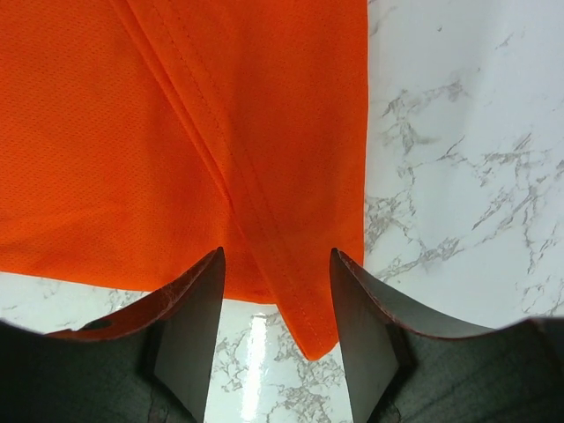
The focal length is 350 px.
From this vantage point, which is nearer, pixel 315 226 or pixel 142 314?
pixel 142 314

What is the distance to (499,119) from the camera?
6.43 inches

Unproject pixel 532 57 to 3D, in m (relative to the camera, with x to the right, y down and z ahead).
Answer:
(0.114, -0.070, 0.154)

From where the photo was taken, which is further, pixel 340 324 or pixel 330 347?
pixel 330 347

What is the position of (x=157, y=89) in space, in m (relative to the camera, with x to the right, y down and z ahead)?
(-0.050, -0.050, 0.138)

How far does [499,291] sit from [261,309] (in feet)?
0.468

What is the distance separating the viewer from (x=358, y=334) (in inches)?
3.86

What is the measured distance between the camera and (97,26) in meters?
0.127

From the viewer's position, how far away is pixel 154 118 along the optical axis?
0.142 metres

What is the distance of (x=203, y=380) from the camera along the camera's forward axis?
10.9 centimetres

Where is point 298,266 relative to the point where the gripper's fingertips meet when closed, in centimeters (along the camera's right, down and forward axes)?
(1.1, 0.6, 1.9)

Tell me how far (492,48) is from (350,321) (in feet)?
0.443

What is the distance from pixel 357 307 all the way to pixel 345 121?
0.273ft

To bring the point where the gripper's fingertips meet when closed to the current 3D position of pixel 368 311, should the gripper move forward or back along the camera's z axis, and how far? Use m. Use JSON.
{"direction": "back", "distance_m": 0.063}

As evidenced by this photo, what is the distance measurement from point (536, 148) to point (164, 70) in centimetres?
18.0

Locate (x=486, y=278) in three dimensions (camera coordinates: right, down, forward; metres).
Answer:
(0.120, 0.038, 0.199)

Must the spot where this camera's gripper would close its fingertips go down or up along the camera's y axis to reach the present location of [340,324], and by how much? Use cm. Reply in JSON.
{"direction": "down", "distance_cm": 2.0}

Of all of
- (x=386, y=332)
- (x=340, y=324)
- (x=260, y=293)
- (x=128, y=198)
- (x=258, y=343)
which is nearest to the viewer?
(x=386, y=332)

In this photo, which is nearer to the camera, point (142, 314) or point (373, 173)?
point (142, 314)

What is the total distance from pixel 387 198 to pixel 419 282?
57 mm

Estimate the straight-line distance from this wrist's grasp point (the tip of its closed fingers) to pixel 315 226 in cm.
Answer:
2.7

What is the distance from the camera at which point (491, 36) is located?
5.85 inches

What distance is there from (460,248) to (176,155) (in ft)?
0.512

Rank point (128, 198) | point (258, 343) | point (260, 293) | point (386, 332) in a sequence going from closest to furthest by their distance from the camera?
point (386, 332)
point (128, 198)
point (260, 293)
point (258, 343)

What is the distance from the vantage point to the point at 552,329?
0.033 meters

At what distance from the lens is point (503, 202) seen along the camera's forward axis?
18.1cm

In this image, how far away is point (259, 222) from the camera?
0.158 m
